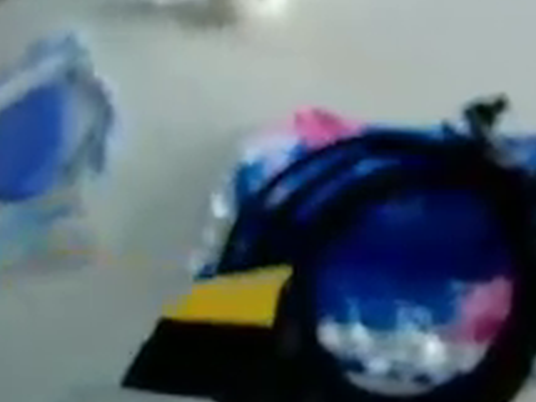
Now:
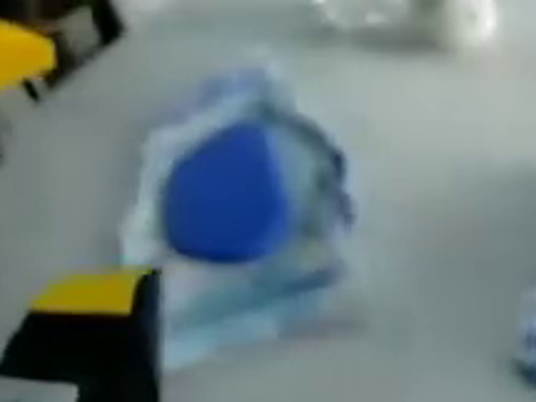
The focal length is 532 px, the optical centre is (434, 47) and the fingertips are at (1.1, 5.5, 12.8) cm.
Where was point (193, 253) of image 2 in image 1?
out of view
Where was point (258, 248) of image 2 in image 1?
[30, 190]
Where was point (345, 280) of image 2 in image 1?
[80, 218]
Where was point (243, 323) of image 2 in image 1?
out of view
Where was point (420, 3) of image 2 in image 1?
out of view
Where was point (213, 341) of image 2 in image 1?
out of view
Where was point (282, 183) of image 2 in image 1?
[63, 135]
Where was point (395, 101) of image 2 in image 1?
[177, 65]
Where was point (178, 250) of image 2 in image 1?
out of view
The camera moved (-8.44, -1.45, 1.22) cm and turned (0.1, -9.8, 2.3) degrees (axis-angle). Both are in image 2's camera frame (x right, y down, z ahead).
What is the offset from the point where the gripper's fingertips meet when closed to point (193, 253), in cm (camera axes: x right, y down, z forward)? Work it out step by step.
Same point in image 1: out of view, so can't triangulate
Estimated depth ≈ 22.6 cm
Right of the camera ≈ -11.7 cm
Down from the camera ≈ 10.0 cm
From the fingertips = (right, down, depth) - fingertips = (-11.7, 10.0, 22.6) - (1.1, 5.5, 12.8) = (-12.8, 4.5, 9.8) cm
Is that point where the fingertips would close? no
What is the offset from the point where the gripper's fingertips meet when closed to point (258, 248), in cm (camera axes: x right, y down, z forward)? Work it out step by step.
Same point in image 1: (30, 190)
Lens distortion: too large to triangulate
Estimated depth ≈ 22.3 cm
Right of the camera ≈ -8.1 cm
Down from the camera ≈ 9.2 cm
From the fingertips = (right, down, depth) - fingertips = (-8.1, 9.2, 22.3) - (1.1, 5.5, 12.8) = (-9.2, 3.7, 9.5) cm
Is that point where the fingertips would close? no
